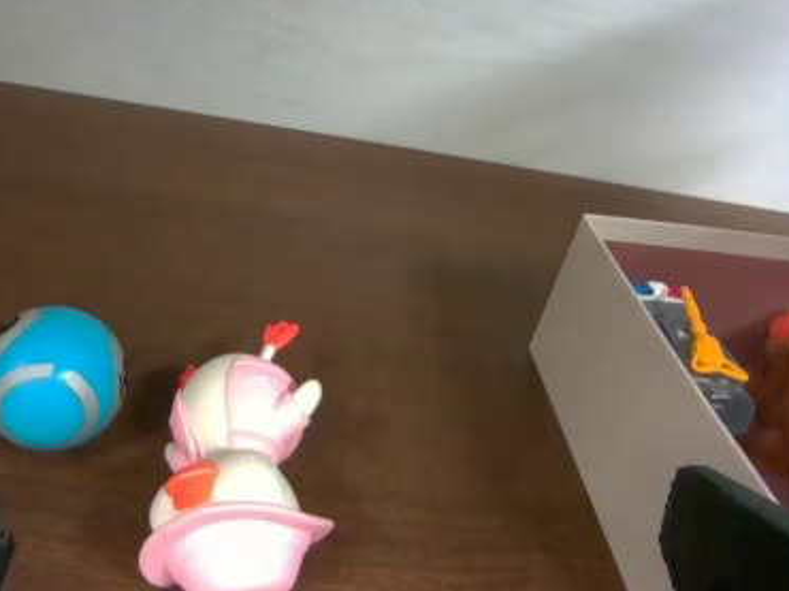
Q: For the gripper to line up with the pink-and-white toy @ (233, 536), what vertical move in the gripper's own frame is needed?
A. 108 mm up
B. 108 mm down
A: B
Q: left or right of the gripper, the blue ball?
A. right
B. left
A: B
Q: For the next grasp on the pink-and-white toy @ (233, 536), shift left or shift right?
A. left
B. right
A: A
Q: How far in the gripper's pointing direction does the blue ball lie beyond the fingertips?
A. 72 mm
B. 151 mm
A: B
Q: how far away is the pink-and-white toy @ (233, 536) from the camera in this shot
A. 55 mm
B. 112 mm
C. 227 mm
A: C
